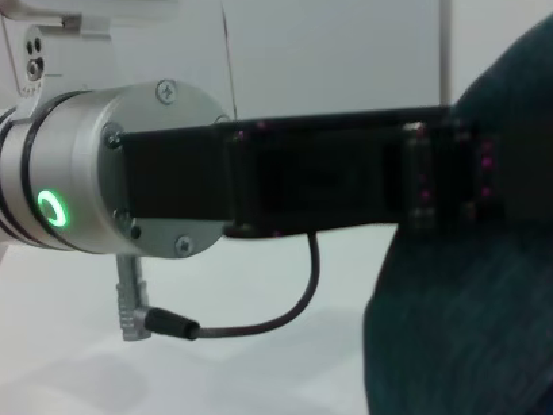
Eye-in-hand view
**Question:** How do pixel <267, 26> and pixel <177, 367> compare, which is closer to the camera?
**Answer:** pixel <177, 367>

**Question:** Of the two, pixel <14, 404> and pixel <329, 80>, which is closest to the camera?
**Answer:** pixel <14, 404>

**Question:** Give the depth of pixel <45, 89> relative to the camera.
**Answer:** 27.7 cm

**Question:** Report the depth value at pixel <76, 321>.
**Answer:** 49.8 cm

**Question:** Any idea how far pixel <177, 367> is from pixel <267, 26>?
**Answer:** 95.6 cm

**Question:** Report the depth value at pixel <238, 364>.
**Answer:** 45.0 cm

